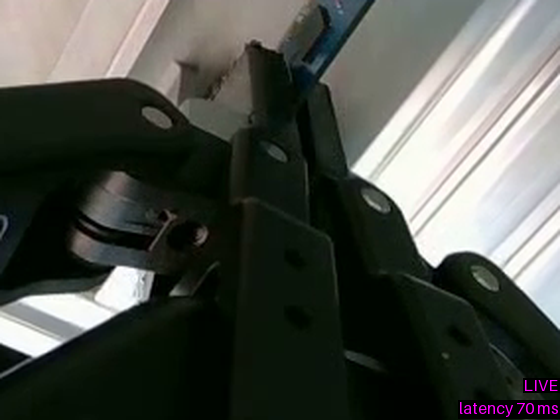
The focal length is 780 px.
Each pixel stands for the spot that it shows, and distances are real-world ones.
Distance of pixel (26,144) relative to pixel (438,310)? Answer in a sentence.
It comes to 0.056m.
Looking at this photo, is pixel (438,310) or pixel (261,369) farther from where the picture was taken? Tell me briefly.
Pixel (438,310).
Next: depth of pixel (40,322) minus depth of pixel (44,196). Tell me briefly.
Approximately 0.173m.
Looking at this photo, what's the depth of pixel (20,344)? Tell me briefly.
Looks like 0.279m.
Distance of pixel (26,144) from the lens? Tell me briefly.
0.096m.
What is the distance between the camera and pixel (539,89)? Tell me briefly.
Around 0.228m.
